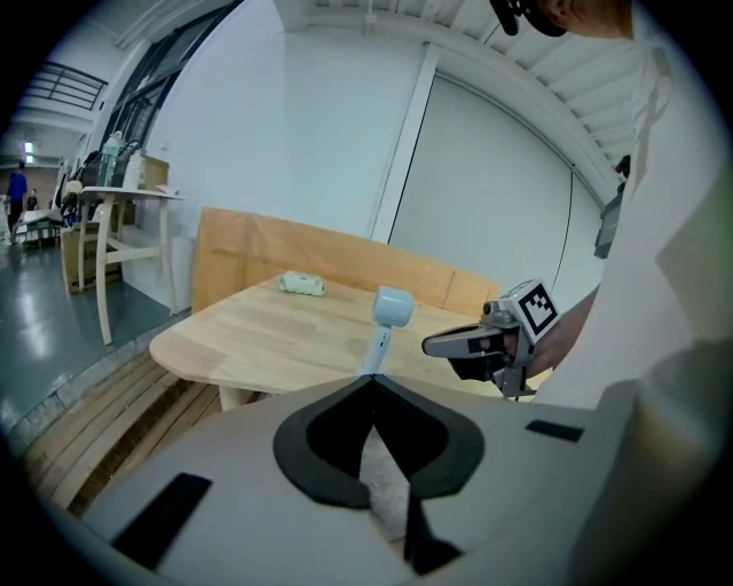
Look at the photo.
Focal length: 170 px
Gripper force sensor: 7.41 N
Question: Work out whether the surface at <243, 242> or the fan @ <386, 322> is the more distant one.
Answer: The surface at <243, 242>.

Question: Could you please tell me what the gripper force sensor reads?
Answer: It reads 7.41 N.

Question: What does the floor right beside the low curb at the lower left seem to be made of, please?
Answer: Wooden planks, it seems.

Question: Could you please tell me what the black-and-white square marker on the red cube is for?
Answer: Sorry, that cube is white, not red.

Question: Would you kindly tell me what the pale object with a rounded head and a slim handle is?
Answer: It looks like a small handheld fan.

